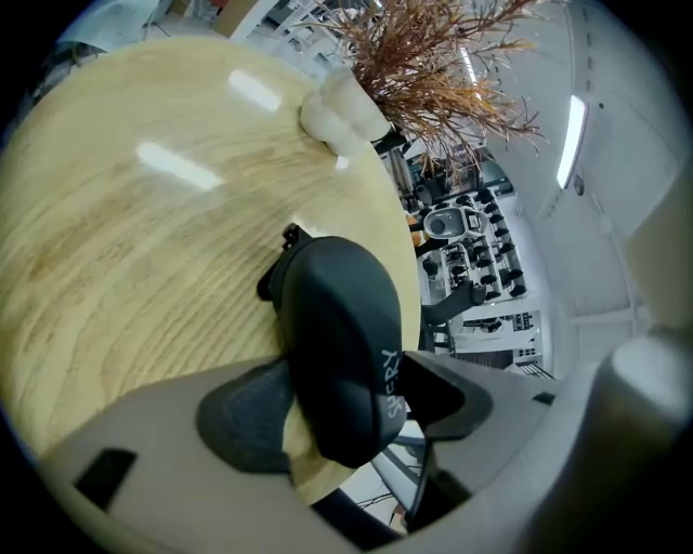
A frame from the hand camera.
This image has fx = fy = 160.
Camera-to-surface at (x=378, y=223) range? The surface at (x=378, y=223) sits about 25.3 cm away.
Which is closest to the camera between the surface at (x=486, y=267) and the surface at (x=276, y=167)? The surface at (x=276, y=167) is nearer.
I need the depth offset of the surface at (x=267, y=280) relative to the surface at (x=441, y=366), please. Approximately 2.6 cm.
